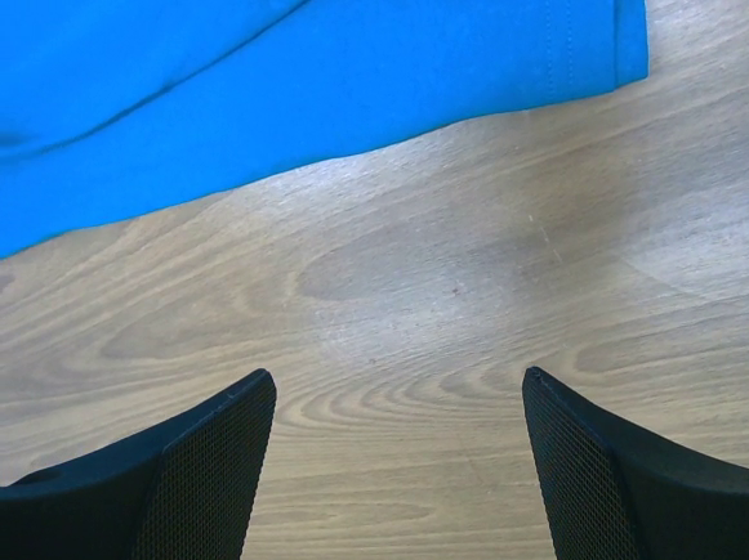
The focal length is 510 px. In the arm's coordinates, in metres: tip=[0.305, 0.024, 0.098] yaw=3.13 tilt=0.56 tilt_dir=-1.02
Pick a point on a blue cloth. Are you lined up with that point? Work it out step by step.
Blue cloth: pixel (145, 106)
Going straight down, the gripper lands at: (463, 283)
Error right in the image ≈ -0.151 m
Error up in the image ≈ 0.074 m
Image right, in the arm's axes = (cos(yaw), sin(yaw)) = (cos(3.13), sin(3.13)) = (-1.000, 0.012)
Image up, in the arm's axes = (-sin(yaw), cos(yaw)) = (-0.012, -1.000)
Move = error right · image right + error up · image up = -0.151 · (-1.000, 0.012) + 0.074 · (-0.012, -1.000) = (0.150, -0.076) m
Target = tip + move = (0.305, 0.024) + (0.150, -0.076) = (0.455, -0.052) m
Distance to move = √(0.150² + (-0.076)²) = 0.168 m
Lined up (within 0.02 m)? 0.168 ≥ 0.02, so no
